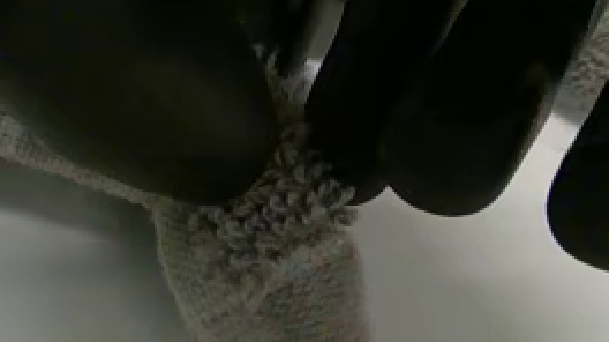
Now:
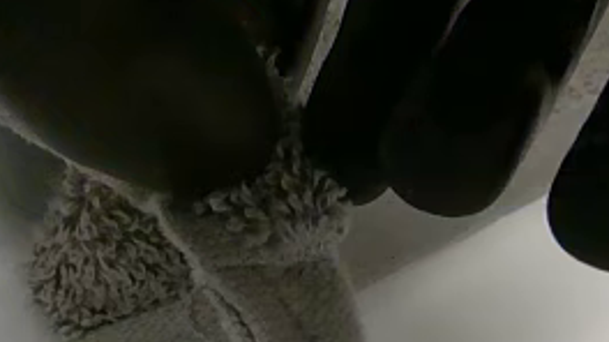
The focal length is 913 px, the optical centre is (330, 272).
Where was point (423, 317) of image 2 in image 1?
out of view
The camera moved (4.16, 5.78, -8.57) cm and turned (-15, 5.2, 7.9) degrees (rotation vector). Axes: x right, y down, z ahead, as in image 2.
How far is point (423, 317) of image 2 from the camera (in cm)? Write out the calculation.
Same point in image 1: out of view, so can't triangulate
Estimated depth ≈ 19.9 cm
